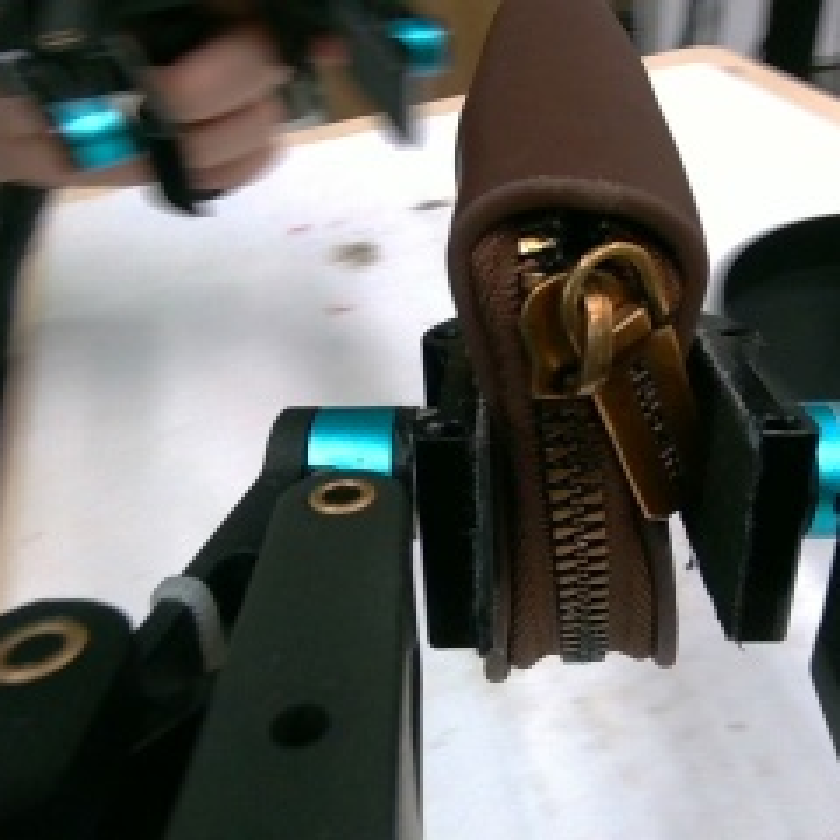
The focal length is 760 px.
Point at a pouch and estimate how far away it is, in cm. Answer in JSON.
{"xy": [579, 260], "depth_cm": 8.7}
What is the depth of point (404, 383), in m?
0.334
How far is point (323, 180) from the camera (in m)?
0.496
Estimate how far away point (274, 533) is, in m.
0.068
